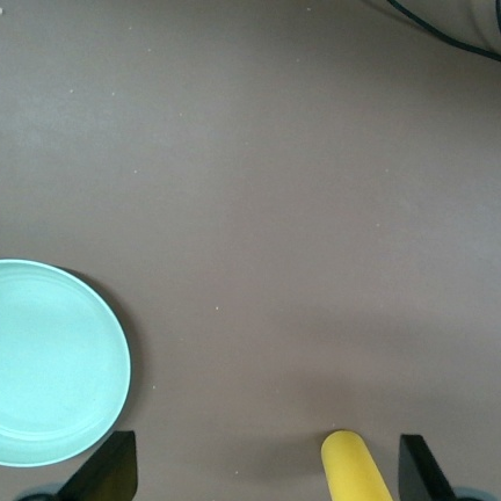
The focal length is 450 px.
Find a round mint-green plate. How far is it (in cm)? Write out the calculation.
Pixel: (28, 358)
Opposite edges: (28, 261), (28, 465)
Span in the image = 465 - 261 = 204 px
Actual span ~ 19.7 cm
Distance from the camera = focal length * actual span / span in the image = 450 * 19.7 / 204 = 43.5 cm
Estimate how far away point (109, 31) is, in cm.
40.3
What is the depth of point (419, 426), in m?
0.479
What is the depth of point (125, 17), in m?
0.402
